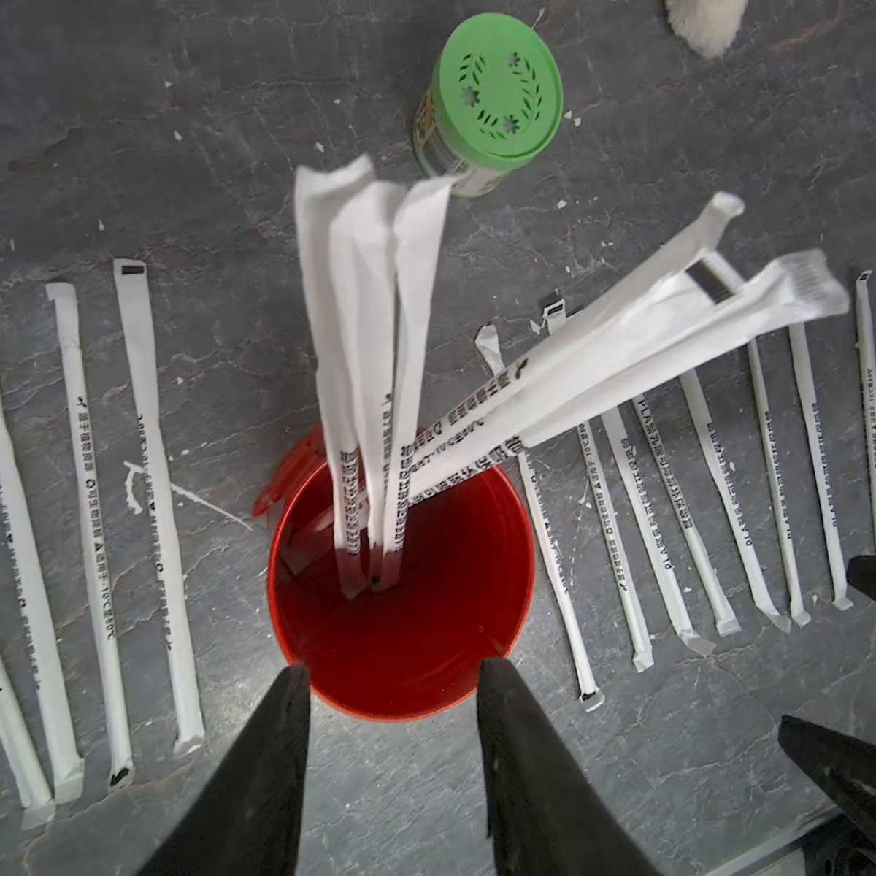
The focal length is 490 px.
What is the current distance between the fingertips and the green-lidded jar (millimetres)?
251
